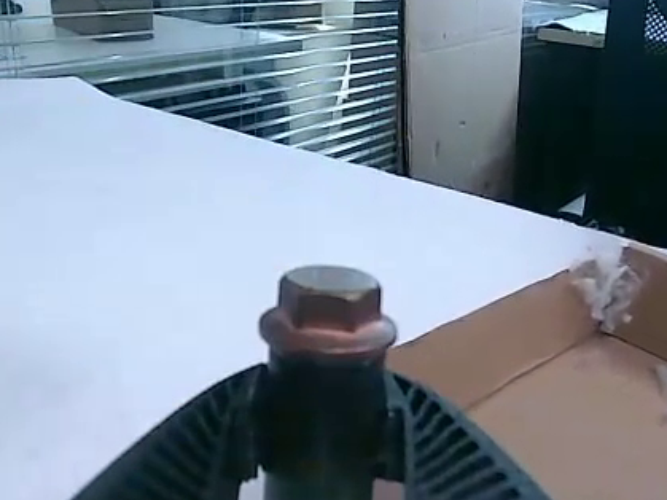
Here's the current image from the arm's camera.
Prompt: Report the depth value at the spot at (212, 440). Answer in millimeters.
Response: 107 mm

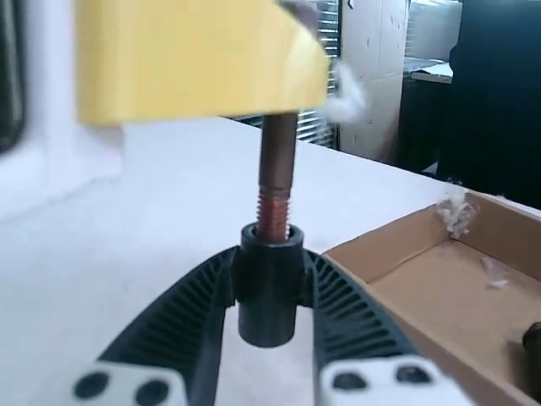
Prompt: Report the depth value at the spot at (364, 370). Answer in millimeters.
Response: 77 mm

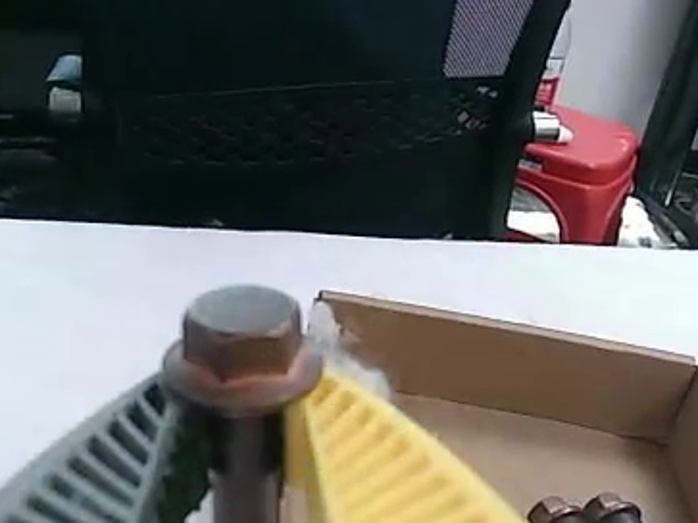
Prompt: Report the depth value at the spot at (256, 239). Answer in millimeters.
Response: 437 mm

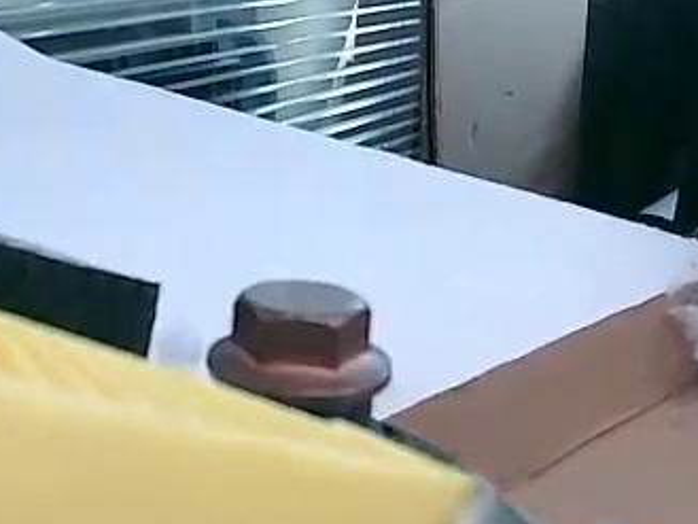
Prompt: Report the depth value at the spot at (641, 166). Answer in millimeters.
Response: 1352 mm

